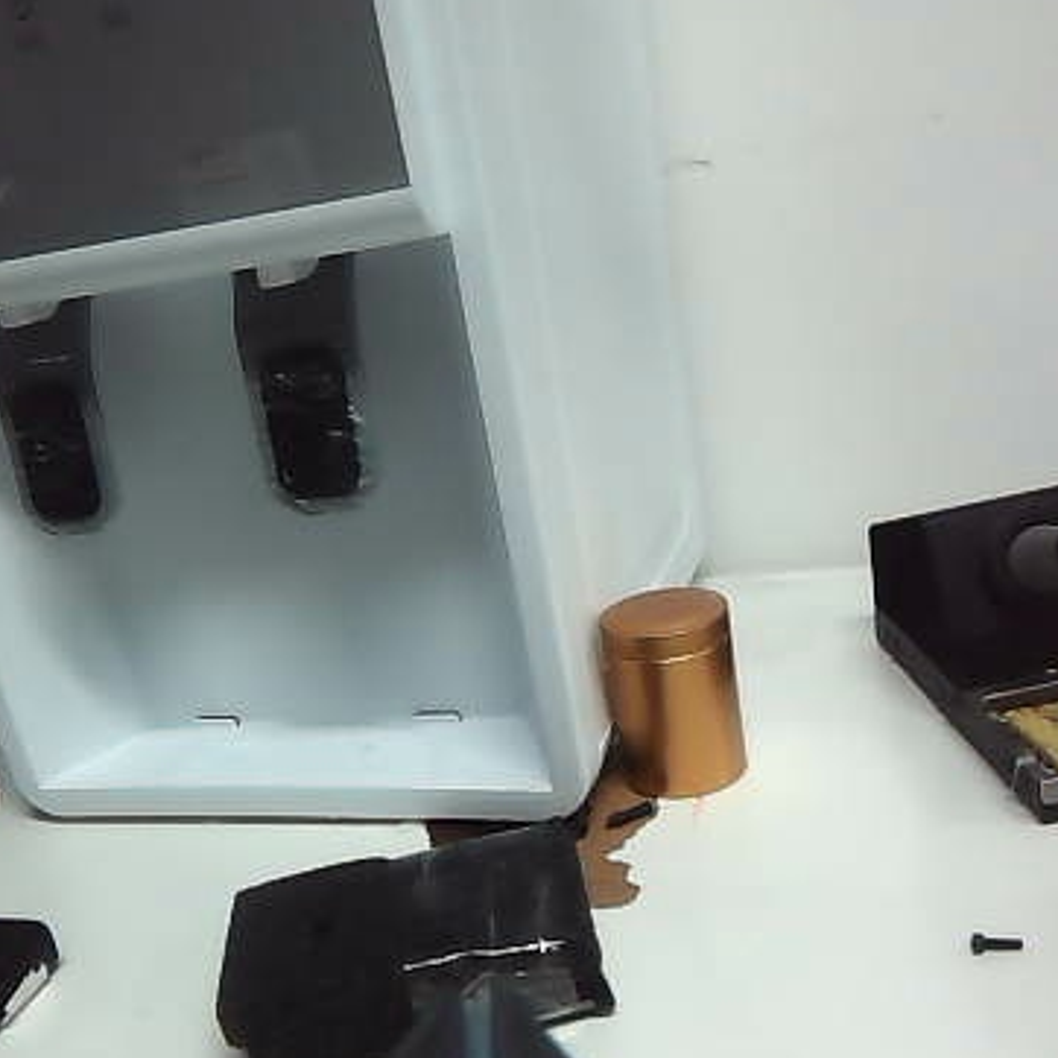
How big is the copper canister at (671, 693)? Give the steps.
Actual size ≈ 7.3 cm
Endpoints: (658, 590), (685, 796)
Size in the image = √((685 − 658)² + (796 − 590)²) = 208 px
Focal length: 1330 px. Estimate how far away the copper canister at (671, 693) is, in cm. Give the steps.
Distance = focal length × actual size ÷ size in the image = 1330 × 7.3 ÷ 208 = 46.7 cm
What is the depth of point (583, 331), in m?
0.46
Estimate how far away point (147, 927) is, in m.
0.46
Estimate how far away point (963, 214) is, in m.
0.56
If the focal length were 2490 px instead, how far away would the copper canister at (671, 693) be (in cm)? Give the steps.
Distance = focal length × actual size ÷ size in the image = 2490 × 7.3 ÷ 208 = 87.4 cm
